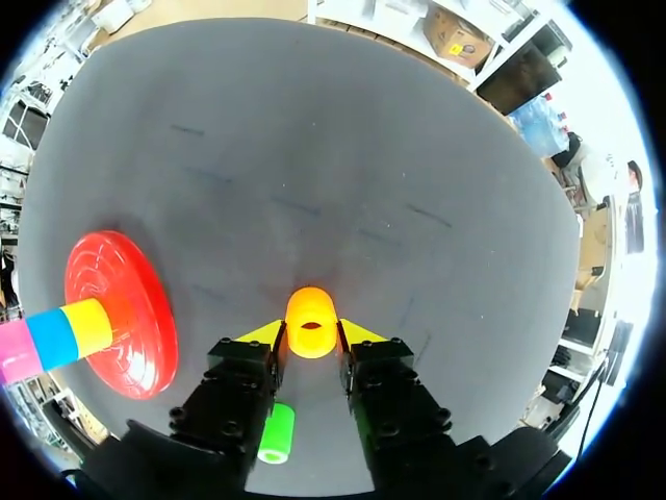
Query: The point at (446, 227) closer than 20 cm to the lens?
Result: Yes.
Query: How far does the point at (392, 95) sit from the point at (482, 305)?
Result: 21.6 cm.
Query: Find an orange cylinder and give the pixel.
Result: (310, 324)
